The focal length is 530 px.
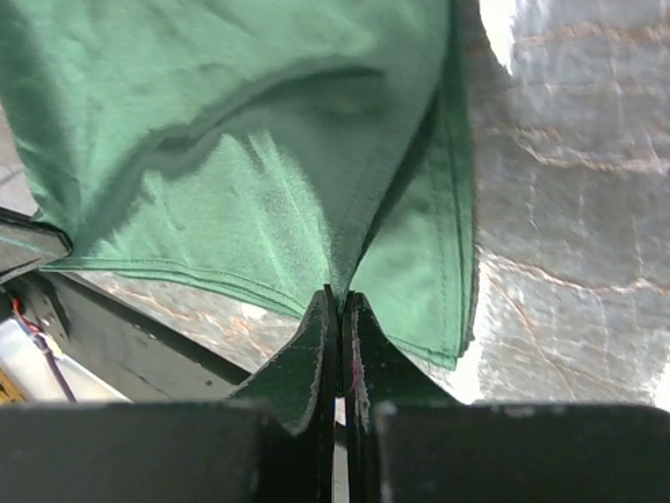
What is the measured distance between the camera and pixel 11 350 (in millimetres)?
710

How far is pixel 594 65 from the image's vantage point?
121 millimetres

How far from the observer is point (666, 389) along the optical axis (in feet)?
0.512

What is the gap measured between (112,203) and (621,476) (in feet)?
0.912

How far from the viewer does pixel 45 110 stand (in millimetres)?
274

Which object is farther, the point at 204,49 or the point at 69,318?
the point at 69,318

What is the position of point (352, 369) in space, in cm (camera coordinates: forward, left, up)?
(9.4, -0.3, -2.1)

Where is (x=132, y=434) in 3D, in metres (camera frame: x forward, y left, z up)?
(0.034, 0.013, -0.011)

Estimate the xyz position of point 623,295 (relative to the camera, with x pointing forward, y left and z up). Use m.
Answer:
(0.148, -0.082, -0.013)

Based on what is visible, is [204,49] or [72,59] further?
[72,59]

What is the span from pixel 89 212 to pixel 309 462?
10.66 inches

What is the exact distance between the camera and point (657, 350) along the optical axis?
5.94 inches

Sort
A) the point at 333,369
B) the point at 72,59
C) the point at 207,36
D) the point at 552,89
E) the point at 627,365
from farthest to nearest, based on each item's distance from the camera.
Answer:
the point at 72,59, the point at 207,36, the point at 627,365, the point at 552,89, the point at 333,369

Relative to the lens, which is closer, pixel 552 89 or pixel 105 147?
pixel 552 89

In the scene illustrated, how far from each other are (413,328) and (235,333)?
13.0cm

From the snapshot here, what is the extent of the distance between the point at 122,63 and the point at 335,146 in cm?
11.0

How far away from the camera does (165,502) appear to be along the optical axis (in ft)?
0.102

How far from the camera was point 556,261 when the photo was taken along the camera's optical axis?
155 millimetres

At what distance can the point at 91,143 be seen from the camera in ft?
0.882

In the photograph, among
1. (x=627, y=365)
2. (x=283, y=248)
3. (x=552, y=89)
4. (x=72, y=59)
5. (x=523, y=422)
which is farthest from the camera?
(x=72, y=59)

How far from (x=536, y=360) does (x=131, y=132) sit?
0.197 meters

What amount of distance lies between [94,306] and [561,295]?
1.199 feet

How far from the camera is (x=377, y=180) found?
0.569 ft
